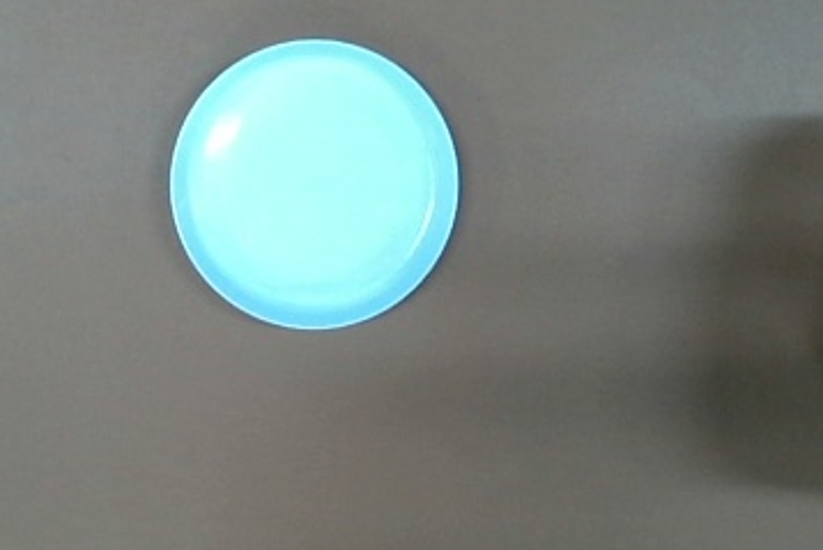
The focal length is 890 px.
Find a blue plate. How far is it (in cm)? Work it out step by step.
Location: (313, 180)
Endpoints: (171, 184), (458, 184)
Size in the image = 458 - 171 = 287 px
Physical size ≈ 18.6 cm
Distance from the camera = focal length · physical size / size in the image = 890 · 18.6 / 287 = 57.7 cm
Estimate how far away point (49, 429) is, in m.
0.611
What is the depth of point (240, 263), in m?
0.593
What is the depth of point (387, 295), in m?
0.588
